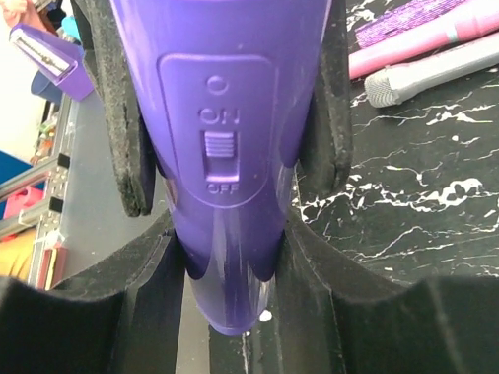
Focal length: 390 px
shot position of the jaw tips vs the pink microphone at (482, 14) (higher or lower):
lower
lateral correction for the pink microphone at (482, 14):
right
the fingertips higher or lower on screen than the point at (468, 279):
higher
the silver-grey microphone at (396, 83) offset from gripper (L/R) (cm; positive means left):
-18.8
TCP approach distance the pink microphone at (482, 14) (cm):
32.0
